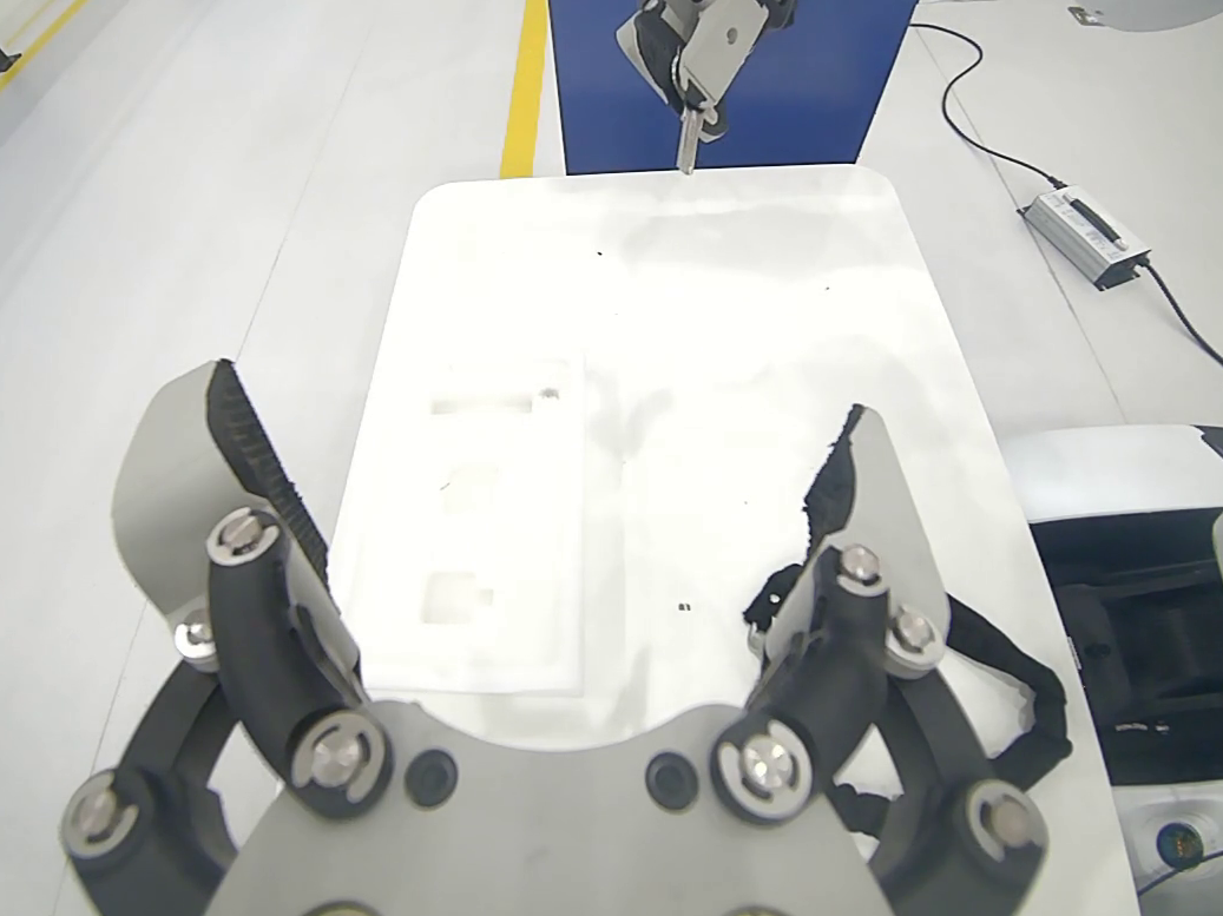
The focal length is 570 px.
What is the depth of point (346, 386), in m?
1.33
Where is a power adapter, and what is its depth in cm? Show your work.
Position in the image: (1086, 237)
Edge pixels: (1040, 194), (1133, 277)
Span in pixels = sqrt((1133 - 1040)^2 + (277 - 194)^2) = 125 px
True span: about 28.8 cm
Depth = focal length * true span / span in pixels = 570 * 28.8 / 125 = 131.3 cm
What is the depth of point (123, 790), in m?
0.07
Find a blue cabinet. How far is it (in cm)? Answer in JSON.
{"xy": [740, 105], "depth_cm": 70.4}
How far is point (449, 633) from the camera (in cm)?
42.6
